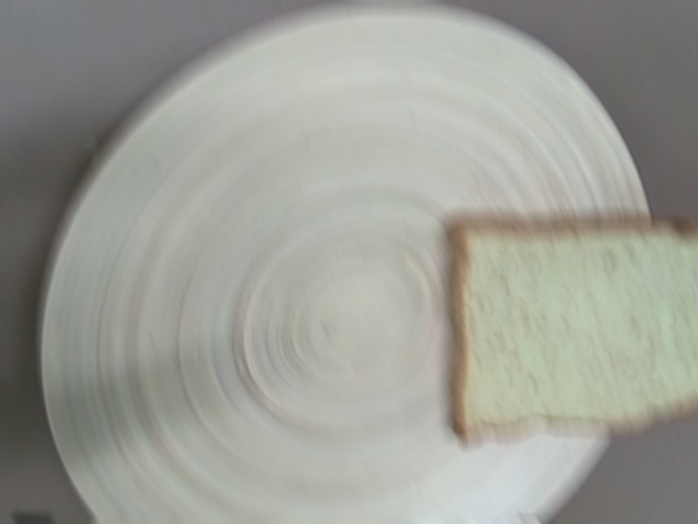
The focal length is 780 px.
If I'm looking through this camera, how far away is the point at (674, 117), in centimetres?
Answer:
About 43.1 cm
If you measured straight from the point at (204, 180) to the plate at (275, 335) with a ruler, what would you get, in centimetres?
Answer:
About 8.6 cm
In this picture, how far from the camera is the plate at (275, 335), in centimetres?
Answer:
About 37.0 cm
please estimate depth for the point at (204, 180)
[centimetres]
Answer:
About 32.5 cm
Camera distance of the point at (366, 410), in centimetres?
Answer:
About 39.9 cm
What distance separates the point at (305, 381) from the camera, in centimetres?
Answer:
About 38.3 cm
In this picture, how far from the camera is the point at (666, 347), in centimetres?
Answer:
About 39.3 cm
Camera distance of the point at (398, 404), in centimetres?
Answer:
About 40.5 cm
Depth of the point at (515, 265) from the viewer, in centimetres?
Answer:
About 37.5 cm
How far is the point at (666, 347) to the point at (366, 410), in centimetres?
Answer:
About 15.4 cm
